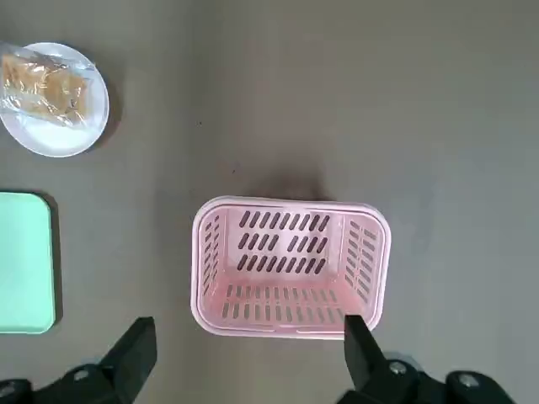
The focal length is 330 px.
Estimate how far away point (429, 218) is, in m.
0.606
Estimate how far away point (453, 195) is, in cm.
60.0
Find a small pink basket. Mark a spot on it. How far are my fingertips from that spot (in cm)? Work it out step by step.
Where the fingertips would meet: at (252, 317), depth ≈ 15.6 cm
Small pink basket: at (281, 268), depth ≈ 61.6 cm
Forward = object depth − fingertip depth = 61.6 − 15.6 = 46.0 cm
Right of the fingertips ≈ 2.9 cm
Down from the fingertips ≈ 6.9 cm
Total distance = √(forward² + right² + down²) = √(46.0² + 2.9² + 6.9²) = 46.6 cm
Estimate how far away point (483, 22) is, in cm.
55.6
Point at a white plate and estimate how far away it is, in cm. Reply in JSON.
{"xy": [47, 139], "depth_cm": 56.5}
